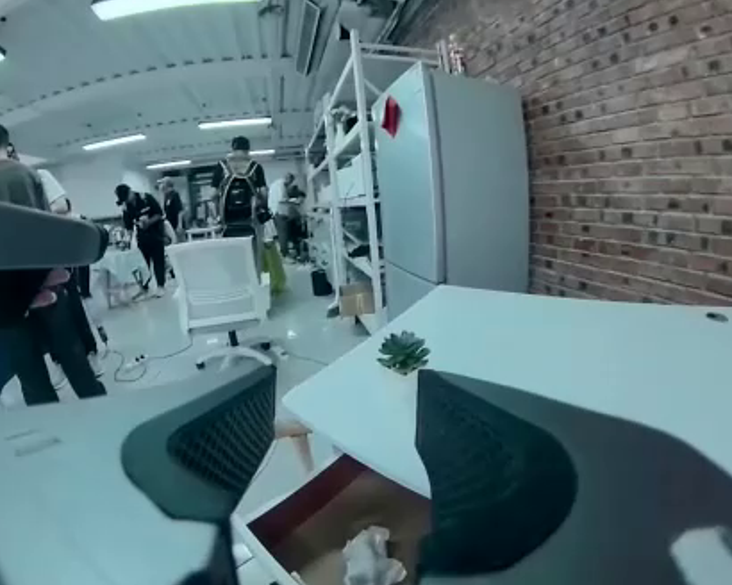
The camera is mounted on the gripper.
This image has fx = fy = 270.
### which is nearer, pixel (134, 24) or pixel (275, 288)
pixel (134, 24)

### how much behind pixel (559, 275) is pixel (395, 4)
roughly 0.17 m

### Which is closer to where the photo was taken from, pixel (179, 323) or pixel (557, 293)?
pixel (557, 293)

### depth from camera for pixel (120, 288)
roughly 2.41 m

